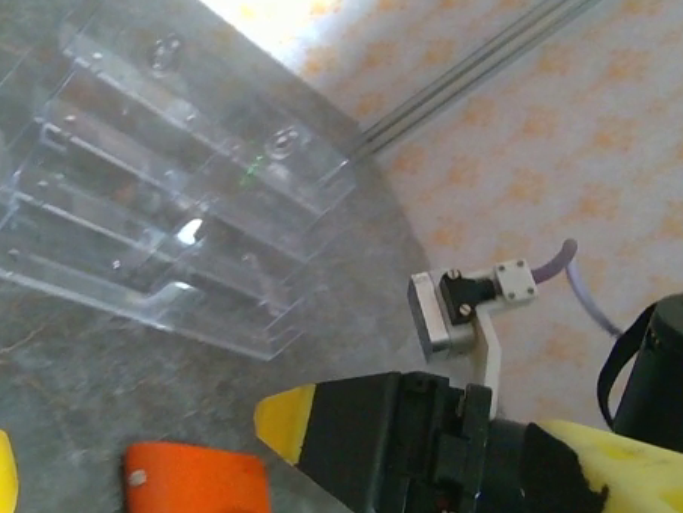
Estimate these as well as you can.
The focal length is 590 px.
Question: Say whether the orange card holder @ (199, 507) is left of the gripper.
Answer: Yes

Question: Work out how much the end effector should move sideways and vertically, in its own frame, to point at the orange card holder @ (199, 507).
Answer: Left 1.2 inches, down 5.5 inches

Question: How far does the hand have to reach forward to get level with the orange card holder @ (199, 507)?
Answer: Approximately 4.1 inches

